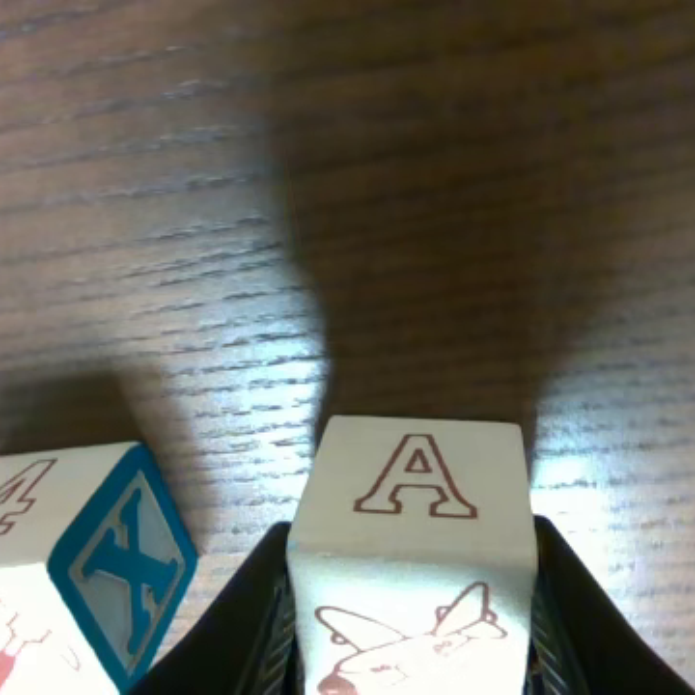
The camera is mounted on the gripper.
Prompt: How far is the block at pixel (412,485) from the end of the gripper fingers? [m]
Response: 0.019 metres

